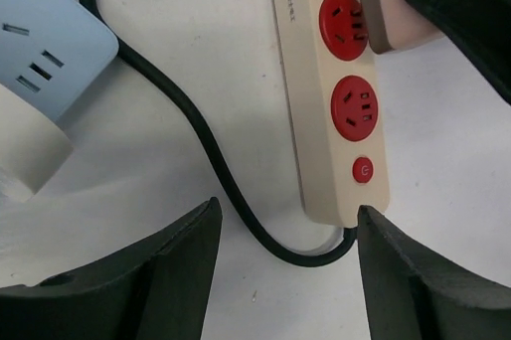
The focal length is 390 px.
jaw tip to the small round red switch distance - 8.5 cm
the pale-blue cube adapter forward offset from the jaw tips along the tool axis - 4.2 cm
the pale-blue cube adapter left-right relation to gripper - Left
